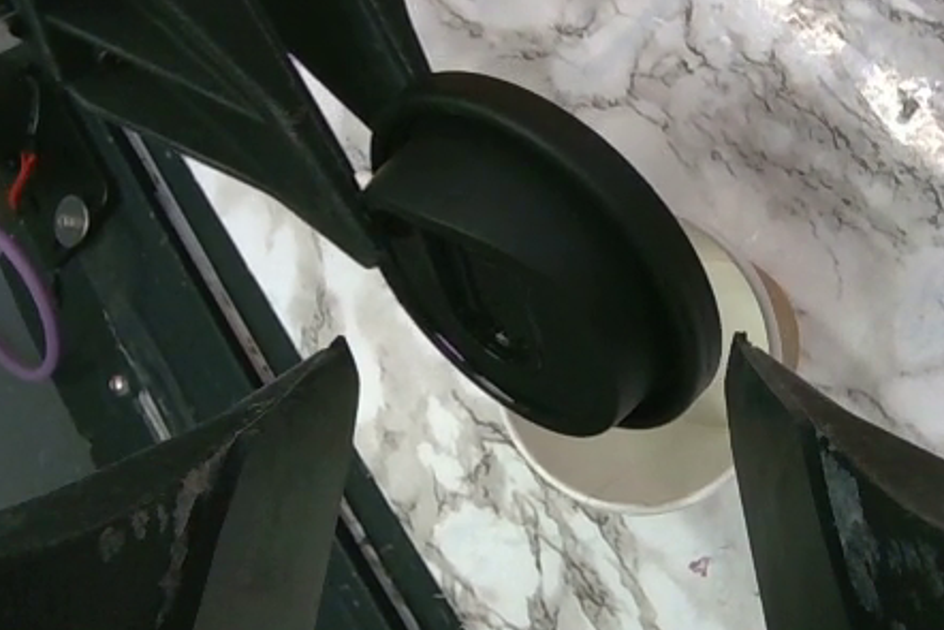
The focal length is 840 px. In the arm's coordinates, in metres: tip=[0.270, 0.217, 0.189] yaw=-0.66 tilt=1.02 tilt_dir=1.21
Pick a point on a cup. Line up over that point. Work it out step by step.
Cup: at (656, 470)
Spot straight below the gripper: (553, 365)
Gap right in the image ≈ -0.016 m, after correcting for the viewing angle (in raw pixels, the point is right of the landing spot)
Gap up in the image ≈ -0.035 m
Image right, in the arm's axes = (cos(yaw), sin(yaw)) = (cos(-0.66), sin(-0.66)) = (0.790, -0.613)
Image up, in the arm's axes = (-sin(yaw), cos(yaw)) = (0.613, 0.790)
Move = gap right × image right + gap up × image up = -0.016 × (0.790, -0.613) + (-0.035) × (0.613, 0.790) = (-0.034, -0.018) m
Goal = tip + move = (0.270, 0.217) + (-0.034, -0.018) = (0.236, 0.199) m
Distance to move = √((-0.034)² + (-0.018)²) = 0.038 m
Already lined up (within 0.02 m)? 0.038 ≥ 0.02, so no
